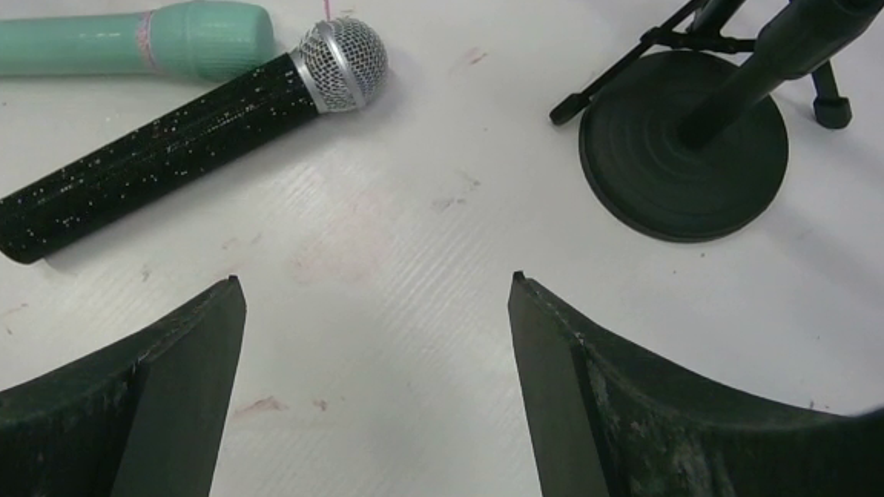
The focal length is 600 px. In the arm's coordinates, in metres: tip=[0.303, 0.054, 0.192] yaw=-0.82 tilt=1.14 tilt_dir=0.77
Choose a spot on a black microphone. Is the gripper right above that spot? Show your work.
Black microphone: pixel (332, 72)
Going straight down, the gripper lands at: (406, 339)
Error right in the image: about -0.034 m
Error up in the image: about 0.133 m
Image right, in the arm's axes = (cos(yaw), sin(yaw)) = (cos(-0.82), sin(-0.82)) = (0.682, -0.731)
Image up, in the arm's axes = (-sin(yaw), cos(yaw)) = (0.731, 0.682)
Move = error right * image right + error up * image up = -0.034 * (0.682, -0.731) + 0.133 * (0.731, 0.682) = (0.074, 0.116) m
Target = tip + move = (0.303, 0.054) + (0.074, 0.116) = (0.377, 0.170) m
Length of the move = sqrt(0.074^2 + 0.116^2) = 0.138 m
Lined up (within 0.02 m)? 0.138 >= 0.02, so no
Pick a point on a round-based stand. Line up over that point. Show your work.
Round-based stand: pixel (674, 192)
Going straight down, the gripper lands at: (406, 339)
Error right in the image: about 0.145 m
Error up in the image: about 0.073 m
Image right, in the arm's axes = (cos(yaw), sin(yaw)) = (cos(-0.82), sin(-0.82)) = (0.682, -0.731)
Image up, in the arm's axes = (-sin(yaw), cos(yaw)) = (0.731, 0.682)
Move = error right * image right + error up * image up = 0.145 * (0.682, -0.731) + 0.073 * (0.731, 0.682) = (0.152, -0.056) m
Target = tip + move = (0.303, 0.054) + (0.152, -0.056) = (0.455, -0.002) m
Length of the move = sqrt(0.152^2 + (-0.056)^2) = 0.162 m
Lined up to begin with (within 0.02 m)? 0.162 >= 0.02, so no
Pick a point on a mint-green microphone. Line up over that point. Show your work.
Mint-green microphone: pixel (203, 39)
Going straight down, the gripper lands at: (406, 339)
Error right in the image: about -0.108 m
Error up in the image: about 0.163 m
Image right, in the arm's axes = (cos(yaw), sin(yaw)) = (cos(-0.82), sin(-0.82)) = (0.682, -0.731)
Image up, in the arm's axes = (-sin(yaw), cos(yaw)) = (0.731, 0.682)
Move = error right * image right + error up * image up = -0.108 * (0.682, -0.731) + 0.163 * (0.731, 0.682) = (0.045, 0.190) m
Target = tip + move = (0.303, 0.054) + (0.045, 0.190) = (0.348, 0.244) m
Length of the move = sqrt(0.045^2 + 0.190^2) = 0.195 m
Lined up to begin with (within 0.02 m)? 0.195 >= 0.02, so no
